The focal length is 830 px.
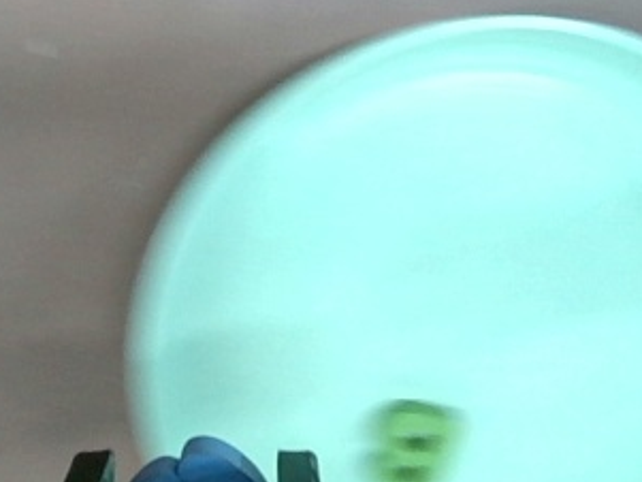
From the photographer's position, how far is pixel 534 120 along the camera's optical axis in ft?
0.792

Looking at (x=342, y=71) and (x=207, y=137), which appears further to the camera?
(x=207, y=137)

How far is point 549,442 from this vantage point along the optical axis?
0.275 meters

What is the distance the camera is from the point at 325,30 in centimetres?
23.3

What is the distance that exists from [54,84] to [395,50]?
0.097 metres

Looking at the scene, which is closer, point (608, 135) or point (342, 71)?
point (342, 71)

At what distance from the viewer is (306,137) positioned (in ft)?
0.765

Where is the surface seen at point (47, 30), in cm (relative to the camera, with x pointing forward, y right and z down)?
(22.5, -7.7, -6.0)

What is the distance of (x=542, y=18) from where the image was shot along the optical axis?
215 millimetres

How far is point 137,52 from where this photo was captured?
0.752 ft

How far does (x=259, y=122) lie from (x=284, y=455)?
0.092 m

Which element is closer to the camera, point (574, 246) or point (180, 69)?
point (180, 69)

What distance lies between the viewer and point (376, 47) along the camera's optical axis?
21.1 centimetres

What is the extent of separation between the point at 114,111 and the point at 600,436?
0.183 metres

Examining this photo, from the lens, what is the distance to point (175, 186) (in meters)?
0.242

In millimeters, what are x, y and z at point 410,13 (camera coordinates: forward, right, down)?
(233, 25, -64)

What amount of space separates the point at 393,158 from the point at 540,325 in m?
0.071

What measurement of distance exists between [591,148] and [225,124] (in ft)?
0.350

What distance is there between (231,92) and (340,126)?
3.3 centimetres

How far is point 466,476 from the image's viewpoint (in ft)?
0.906

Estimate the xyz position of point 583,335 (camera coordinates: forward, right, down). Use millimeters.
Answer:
(264, 80, 29)
